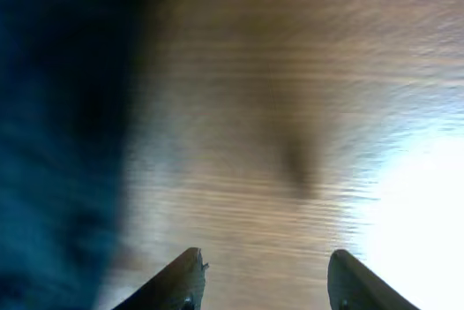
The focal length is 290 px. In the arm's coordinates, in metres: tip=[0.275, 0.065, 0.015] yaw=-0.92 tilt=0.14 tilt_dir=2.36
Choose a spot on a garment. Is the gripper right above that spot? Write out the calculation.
Garment: at (59, 42)
Spot straight below the gripper: (274, 215)
Gap right in the picture ≈ -0.077 m
Gap up in the picture ≈ 0.066 m
Picture right, in the arm's axes = (cos(yaw), sin(yaw)) = (cos(-0.92), sin(-0.92)) = (0.606, -0.796)
Picture up, in the arm's axes = (-sin(yaw), cos(yaw)) = (0.796, 0.606)
Move = gap right · picture right + gap up · picture up = -0.077 · (0.606, -0.796) + 0.066 · (0.796, 0.606) = (0.006, 0.101) m
Target = tip + move = (0.275, 0.065) + (0.006, 0.101) = (0.281, 0.166) m
Distance to move = √(0.006² + 0.101²) = 0.101 m
Lined up (within 0.02 m)? 0.101 ≥ 0.02, so no
